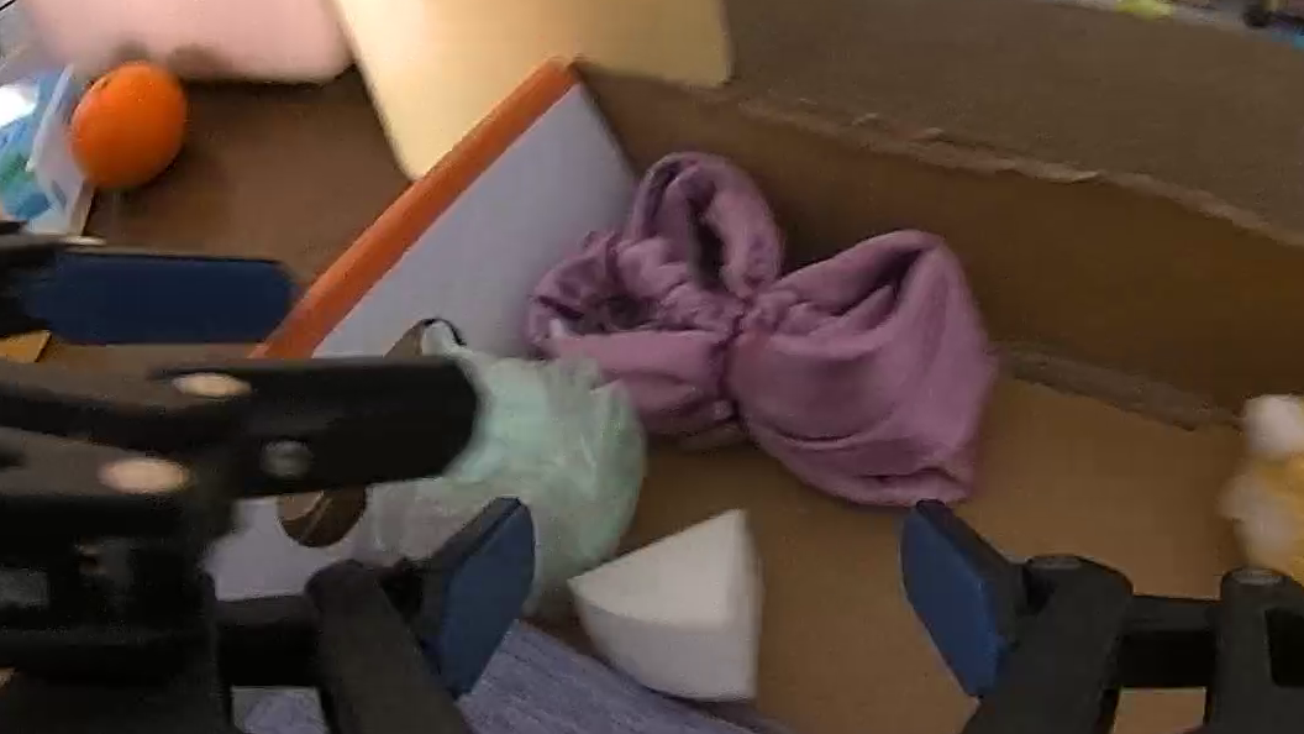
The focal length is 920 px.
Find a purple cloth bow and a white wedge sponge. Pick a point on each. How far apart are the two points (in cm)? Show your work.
Purple cloth bow: pixel (852, 366), depth ≈ 19.7 cm
White wedge sponge: pixel (673, 611), depth ≈ 18.1 cm
Difference across the image ≈ 6.2 cm
Depth difference = 19.7 - 18.1 = 1.6 cm
Straight-line distance = √(difference across the image² + depth difference²) = √(6.2² + 1.6²) = 6.4 cm
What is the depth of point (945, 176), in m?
0.217
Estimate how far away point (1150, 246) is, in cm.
19.8
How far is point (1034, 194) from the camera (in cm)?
20.7
